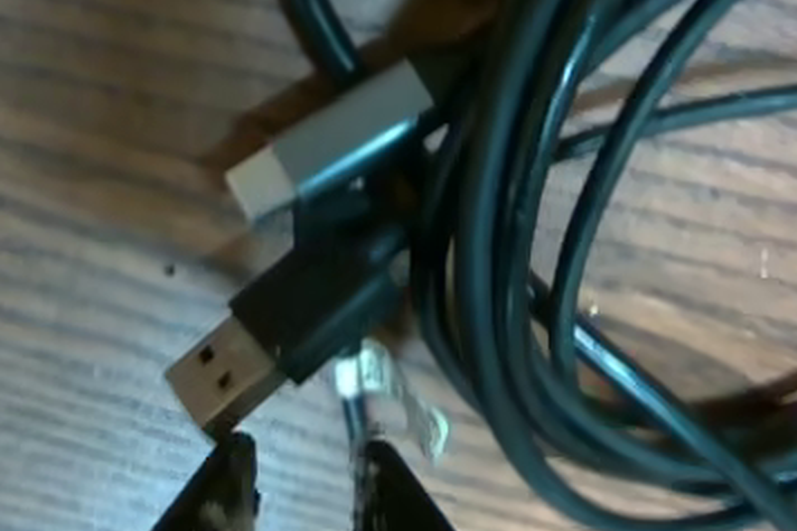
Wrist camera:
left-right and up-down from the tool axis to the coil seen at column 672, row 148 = right by 0.056 m; up by 0.032 m
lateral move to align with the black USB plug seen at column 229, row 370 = left by 0.011 m
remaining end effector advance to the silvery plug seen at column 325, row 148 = 0.020 m
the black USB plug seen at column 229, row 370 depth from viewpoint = 0.100 m
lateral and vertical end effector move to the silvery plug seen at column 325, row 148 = right by 0.002 m; up by 0.038 m
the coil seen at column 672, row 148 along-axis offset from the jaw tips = 0.035 m
